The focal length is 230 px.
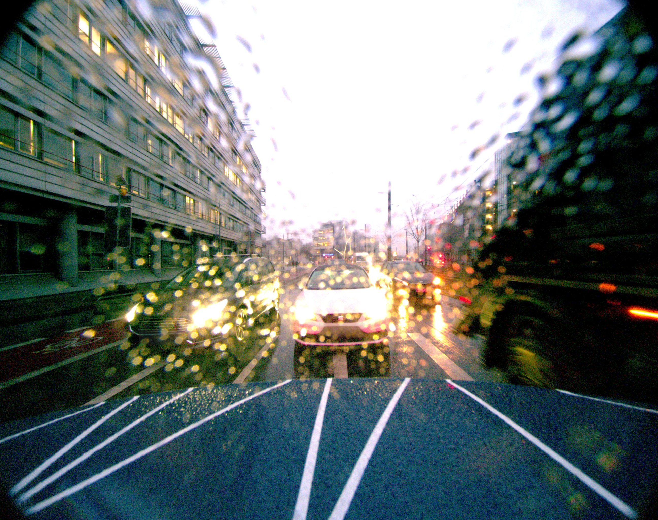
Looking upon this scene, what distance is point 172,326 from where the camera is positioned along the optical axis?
354 cm

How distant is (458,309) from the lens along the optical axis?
319 centimetres

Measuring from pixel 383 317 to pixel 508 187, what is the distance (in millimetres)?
2488

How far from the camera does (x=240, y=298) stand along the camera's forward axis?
481cm

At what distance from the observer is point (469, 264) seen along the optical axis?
288 cm

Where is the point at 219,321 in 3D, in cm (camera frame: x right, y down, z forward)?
(-189, 100, 394)

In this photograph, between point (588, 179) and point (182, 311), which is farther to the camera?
point (182, 311)

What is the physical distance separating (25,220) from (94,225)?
328 centimetres

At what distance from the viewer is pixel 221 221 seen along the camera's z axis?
1080 inches

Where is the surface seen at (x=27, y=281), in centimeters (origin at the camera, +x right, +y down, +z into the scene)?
(-1274, 81, 973)

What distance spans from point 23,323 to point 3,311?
252 centimetres

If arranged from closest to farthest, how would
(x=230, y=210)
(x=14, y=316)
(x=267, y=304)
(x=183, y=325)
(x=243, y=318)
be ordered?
(x=183, y=325)
(x=243, y=318)
(x=267, y=304)
(x=14, y=316)
(x=230, y=210)

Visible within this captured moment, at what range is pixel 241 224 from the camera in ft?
115

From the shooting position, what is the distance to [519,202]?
7.09 feet

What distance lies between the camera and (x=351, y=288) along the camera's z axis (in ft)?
18.6

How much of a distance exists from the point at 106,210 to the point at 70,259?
9.72 feet

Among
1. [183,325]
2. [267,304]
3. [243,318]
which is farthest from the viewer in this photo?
[267,304]

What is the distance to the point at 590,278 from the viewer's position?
1.54 m

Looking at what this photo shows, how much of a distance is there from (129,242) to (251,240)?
1754 cm

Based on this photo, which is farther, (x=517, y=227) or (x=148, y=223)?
(x=148, y=223)

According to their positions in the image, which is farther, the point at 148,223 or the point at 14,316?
the point at 148,223

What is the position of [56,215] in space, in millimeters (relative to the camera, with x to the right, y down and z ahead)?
(-13089, -2225, 11036)

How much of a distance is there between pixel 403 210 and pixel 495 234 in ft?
49.6
